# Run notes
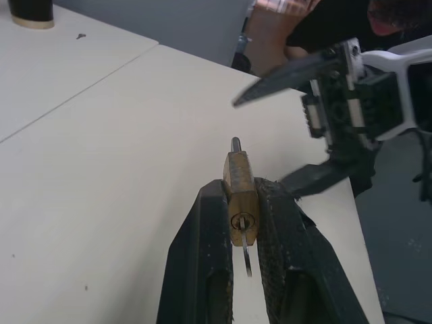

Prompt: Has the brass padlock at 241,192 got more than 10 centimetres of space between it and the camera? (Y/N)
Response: N.

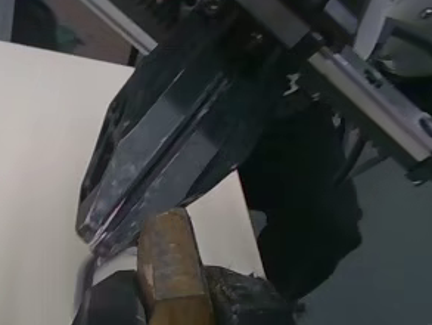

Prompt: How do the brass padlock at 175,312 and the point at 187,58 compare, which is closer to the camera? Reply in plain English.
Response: Between the brass padlock at 175,312 and the point at 187,58, the one more in the foreground is the brass padlock at 175,312.

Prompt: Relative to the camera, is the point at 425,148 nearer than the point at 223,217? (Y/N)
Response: Y.

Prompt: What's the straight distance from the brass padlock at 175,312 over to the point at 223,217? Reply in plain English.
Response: The segment joining the brass padlock at 175,312 and the point at 223,217 has a length of 31.7 centimetres.

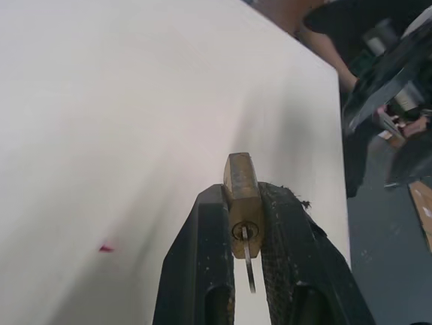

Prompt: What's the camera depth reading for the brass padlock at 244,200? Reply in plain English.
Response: The camera is separated from the brass padlock at 244,200 by 8.6 centimetres.

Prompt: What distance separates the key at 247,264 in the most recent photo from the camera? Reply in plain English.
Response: The range from the camera to the key at 247,264 in the most recent photo is 9.7 centimetres.

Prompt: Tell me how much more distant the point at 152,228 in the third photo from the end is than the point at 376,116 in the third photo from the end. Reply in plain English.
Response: From the camera, the point at 152,228 in the third photo from the end is more distant than the point at 376,116 in the third photo from the end by 6.9 centimetres.

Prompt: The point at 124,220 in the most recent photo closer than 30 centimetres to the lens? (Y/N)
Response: Y.

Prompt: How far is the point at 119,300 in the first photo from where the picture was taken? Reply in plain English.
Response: The distance from the camera to the point at 119,300 in the first photo comes out to 18.2 centimetres.

